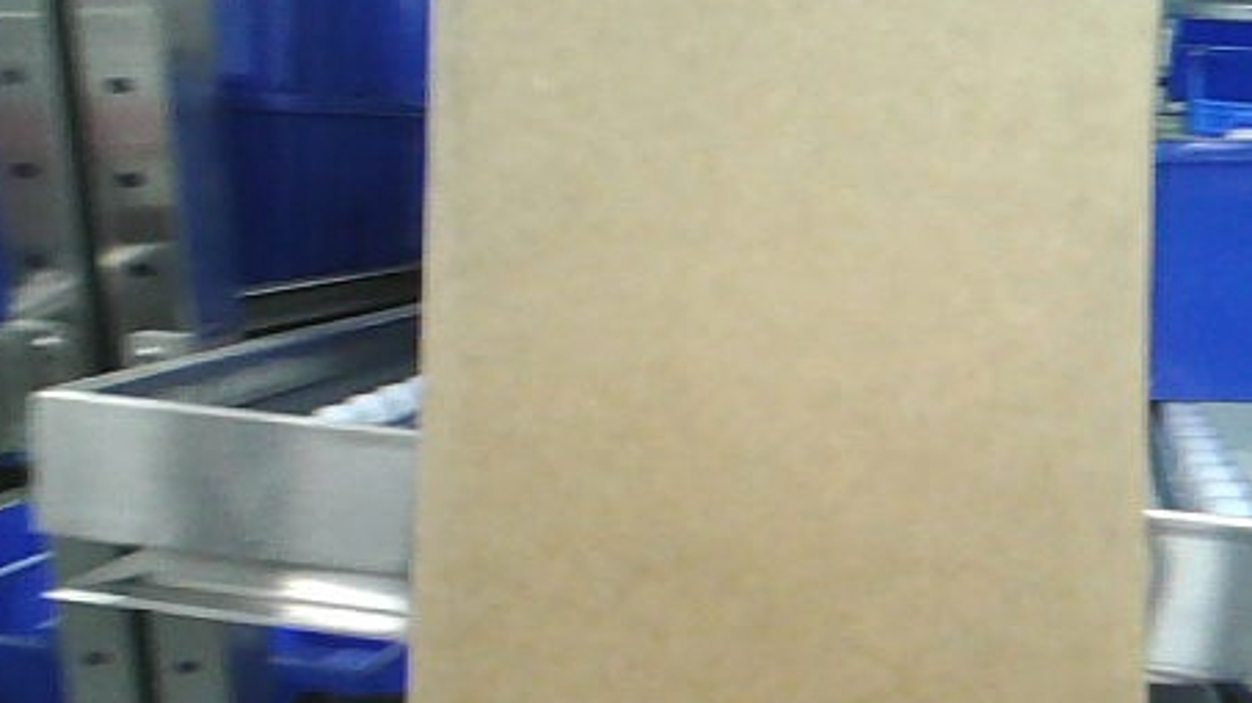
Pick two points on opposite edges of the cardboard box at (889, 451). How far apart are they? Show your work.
Real span ≈ 4.6 cm
Edges: (422, 442), (1144, 456)
Apparent span = sqrt((1144 - 422)^2 + (456 - 442)^2) = 722 px
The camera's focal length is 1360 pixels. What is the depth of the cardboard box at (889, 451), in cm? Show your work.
Depth = focal length * real span / apparent span = 1360 * 4.6 / 722 = 8.7 cm
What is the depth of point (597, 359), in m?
0.09
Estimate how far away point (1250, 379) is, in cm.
90.0
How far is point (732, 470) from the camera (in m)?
0.09
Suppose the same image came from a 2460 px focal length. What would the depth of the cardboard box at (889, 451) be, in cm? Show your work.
Depth = focal length * real span / apparent span = 2460 * 4.6 / 722 = 15.7 cm
